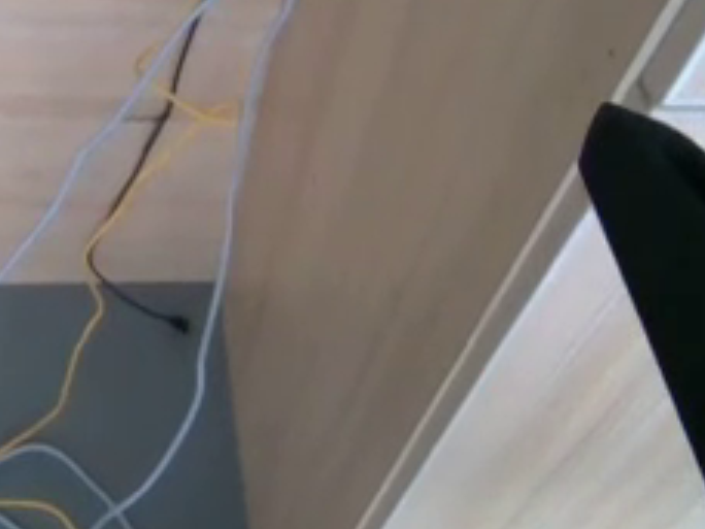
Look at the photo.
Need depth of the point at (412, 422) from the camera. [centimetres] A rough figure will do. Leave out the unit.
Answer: 73
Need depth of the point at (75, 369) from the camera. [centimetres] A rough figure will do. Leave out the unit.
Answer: 130
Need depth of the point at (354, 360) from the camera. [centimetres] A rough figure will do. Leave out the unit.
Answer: 85
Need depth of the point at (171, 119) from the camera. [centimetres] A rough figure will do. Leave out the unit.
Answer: 115
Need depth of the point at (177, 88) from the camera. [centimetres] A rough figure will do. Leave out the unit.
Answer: 111
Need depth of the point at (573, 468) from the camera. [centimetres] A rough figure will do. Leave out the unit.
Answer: 74
